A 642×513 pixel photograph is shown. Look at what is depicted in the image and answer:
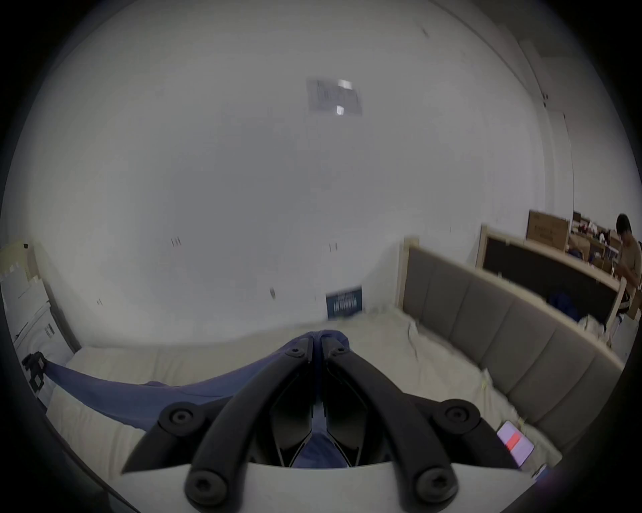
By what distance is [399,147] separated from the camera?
70.7cm

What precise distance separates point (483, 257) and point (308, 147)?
1389mm

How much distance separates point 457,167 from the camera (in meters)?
0.826

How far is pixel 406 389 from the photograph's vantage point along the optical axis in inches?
16.94

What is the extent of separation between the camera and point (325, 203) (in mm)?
700

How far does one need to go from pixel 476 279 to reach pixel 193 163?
3.274ft

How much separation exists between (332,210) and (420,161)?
1.695 feet

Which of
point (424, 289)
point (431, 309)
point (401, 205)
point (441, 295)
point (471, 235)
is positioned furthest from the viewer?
point (471, 235)

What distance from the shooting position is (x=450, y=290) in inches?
21.15

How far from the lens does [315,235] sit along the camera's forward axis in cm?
72.7

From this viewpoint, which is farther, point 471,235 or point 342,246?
point 471,235

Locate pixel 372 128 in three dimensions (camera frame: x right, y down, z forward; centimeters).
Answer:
(21.2, -53.3, 65.2)

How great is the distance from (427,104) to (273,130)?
0.800 m

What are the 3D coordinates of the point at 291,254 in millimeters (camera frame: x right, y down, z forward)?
(-115, -8, 723)

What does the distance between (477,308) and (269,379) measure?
2.012 feet

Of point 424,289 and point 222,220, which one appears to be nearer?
point 222,220

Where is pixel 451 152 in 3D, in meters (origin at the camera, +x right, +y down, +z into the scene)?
(0.723, -0.581, 0.789)

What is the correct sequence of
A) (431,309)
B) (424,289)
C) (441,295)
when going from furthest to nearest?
(424,289) > (431,309) > (441,295)

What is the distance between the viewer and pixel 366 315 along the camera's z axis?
826 mm

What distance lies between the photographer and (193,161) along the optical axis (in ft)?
1.698

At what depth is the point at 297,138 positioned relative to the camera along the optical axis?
59.7 centimetres

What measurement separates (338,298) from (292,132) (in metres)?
0.711

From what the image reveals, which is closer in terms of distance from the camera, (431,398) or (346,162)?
(431,398)
